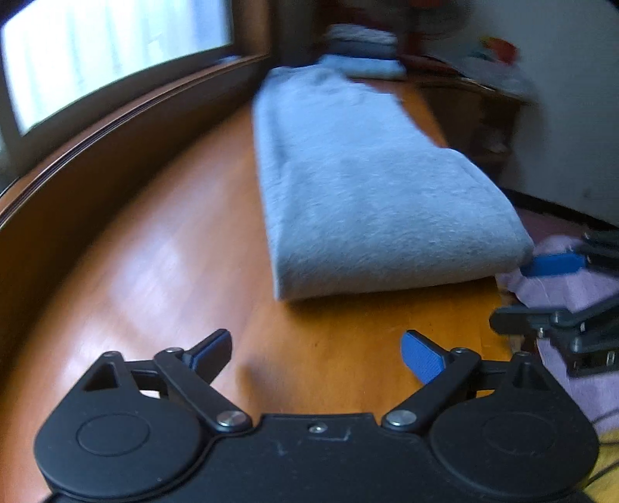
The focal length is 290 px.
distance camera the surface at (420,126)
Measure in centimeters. Approx. 45.7 centimeters.
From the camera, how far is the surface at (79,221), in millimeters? Approx. 249 millimeters.
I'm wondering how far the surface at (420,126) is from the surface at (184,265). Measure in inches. Approx. 17.8 inches.
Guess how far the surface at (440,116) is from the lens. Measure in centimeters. Approx. 102.6 centimeters.
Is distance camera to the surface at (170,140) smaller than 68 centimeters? Yep.
